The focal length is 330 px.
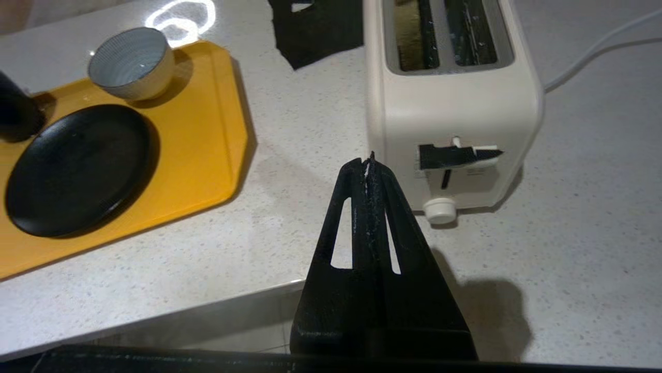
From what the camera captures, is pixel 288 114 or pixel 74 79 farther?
pixel 74 79

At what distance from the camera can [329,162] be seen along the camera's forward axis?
0.420 metres

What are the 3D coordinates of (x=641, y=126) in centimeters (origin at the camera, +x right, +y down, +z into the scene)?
(36.3, -7.3, 38.4)

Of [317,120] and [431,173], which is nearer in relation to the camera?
[431,173]

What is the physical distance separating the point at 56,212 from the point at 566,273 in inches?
23.60

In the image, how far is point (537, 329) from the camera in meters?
0.309

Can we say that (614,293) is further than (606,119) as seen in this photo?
No

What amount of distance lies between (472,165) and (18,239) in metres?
0.549

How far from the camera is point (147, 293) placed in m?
0.374

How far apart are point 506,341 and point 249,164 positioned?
347mm

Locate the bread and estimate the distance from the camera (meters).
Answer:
(409, 36), 0.259 meters

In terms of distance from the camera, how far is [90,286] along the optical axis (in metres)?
0.386

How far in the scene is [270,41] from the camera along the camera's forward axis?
0.536m

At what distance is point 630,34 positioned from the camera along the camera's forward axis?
445 millimetres

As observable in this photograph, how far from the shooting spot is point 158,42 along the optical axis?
488 mm

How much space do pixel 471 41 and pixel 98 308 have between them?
471 millimetres

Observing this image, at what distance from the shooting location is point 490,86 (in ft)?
0.773

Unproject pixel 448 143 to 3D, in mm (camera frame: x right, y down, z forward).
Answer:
(86, -33, 245)
